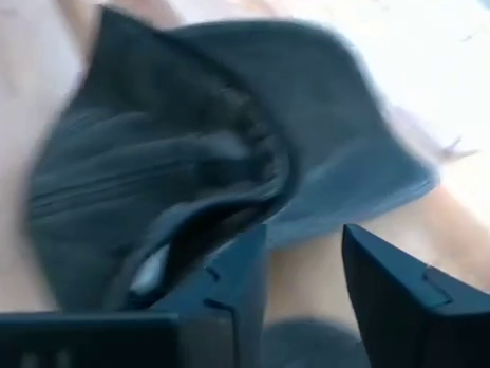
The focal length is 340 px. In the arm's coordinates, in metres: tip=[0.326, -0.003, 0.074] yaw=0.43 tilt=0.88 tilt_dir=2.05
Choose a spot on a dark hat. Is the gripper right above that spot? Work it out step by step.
Dark hat: pixel (221, 134)
Going straight down, the gripper lands at: (307, 293)
Gap right in the picture ≈ -0.051 m
Gap up in the picture ≈ 0.094 m
Picture right, in the arm's axes = (cos(yaw), sin(yaw)) = (cos(0.43), sin(0.43)) = (0.909, 0.417)
Picture up, in the arm's axes = (-sin(yaw), cos(yaw)) = (-0.417, 0.909)
Move = gap right * picture right + gap up * picture up = -0.051 * (0.909, 0.417) + 0.094 * (-0.417, 0.909) = (-0.086, 0.064) m
New position = tip + move = (0.326, -0.003) + (-0.086, 0.064) = (0.240, 0.061) m
Length of the move = sqrt((-0.086)^2 + 0.064^2) = 0.107 m
Lined up (within 0.02 m)? 0.107 >= 0.02, so no
